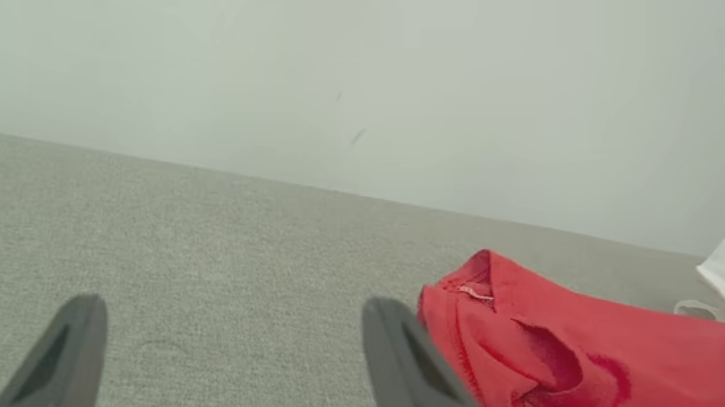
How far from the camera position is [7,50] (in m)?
0.574

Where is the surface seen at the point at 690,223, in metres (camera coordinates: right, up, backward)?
(0.396, -0.030, -0.893)

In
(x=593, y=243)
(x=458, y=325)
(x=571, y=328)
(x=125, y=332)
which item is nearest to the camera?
(x=125, y=332)

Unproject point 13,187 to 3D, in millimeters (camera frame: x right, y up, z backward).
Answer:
(-207, 13, -353)

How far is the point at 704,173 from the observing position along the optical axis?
867mm

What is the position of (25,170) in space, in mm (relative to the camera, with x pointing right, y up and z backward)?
(-214, 25, -381)

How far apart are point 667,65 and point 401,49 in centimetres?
29.9

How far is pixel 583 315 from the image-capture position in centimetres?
34.5

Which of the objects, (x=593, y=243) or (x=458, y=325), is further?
(x=593, y=243)

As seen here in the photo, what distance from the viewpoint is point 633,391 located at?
300 mm

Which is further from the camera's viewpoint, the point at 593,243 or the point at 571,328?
the point at 593,243

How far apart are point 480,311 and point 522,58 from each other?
19.17 inches

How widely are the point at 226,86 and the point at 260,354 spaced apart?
16.76 inches

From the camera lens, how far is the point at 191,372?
25.7 centimetres

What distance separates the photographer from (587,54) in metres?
0.759

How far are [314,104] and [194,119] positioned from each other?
125 mm

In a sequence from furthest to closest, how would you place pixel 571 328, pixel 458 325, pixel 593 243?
pixel 593 243, pixel 571 328, pixel 458 325

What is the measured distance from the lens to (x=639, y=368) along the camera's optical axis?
1.028 ft

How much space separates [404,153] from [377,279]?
375 millimetres

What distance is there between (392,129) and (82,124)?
32.8 centimetres

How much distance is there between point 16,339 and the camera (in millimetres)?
238

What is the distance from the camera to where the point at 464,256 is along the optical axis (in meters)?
0.464

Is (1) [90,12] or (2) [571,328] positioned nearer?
(2) [571,328]
